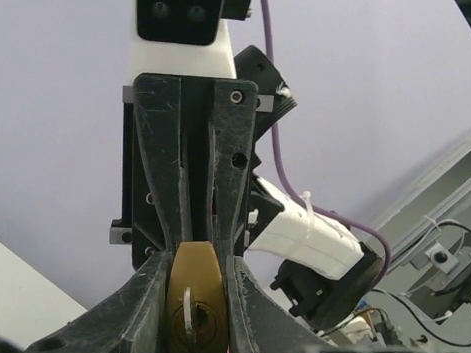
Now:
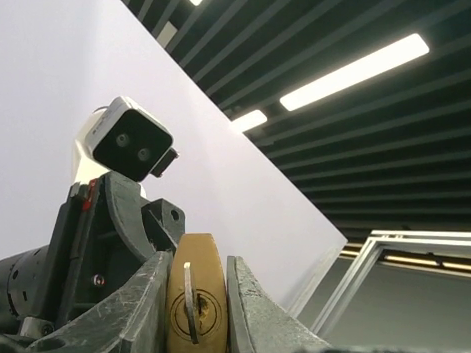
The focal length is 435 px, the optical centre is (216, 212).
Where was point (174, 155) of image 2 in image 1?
moved
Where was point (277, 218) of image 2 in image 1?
[440, 68]
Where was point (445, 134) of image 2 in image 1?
out of view
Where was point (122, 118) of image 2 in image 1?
moved
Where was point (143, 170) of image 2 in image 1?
moved
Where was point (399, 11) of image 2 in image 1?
out of view
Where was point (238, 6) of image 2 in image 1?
out of view
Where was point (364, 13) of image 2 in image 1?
out of view
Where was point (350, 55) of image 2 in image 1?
out of view
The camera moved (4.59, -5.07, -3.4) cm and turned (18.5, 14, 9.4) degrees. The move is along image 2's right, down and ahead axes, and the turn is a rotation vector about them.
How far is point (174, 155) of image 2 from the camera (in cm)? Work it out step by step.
Match in image 1: it moved, so can't triangulate
Estimated depth ≈ 30.0 cm
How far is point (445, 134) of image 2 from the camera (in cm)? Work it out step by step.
Match in image 1: out of view, so can't triangulate
Estimated depth ≈ 227.9 cm
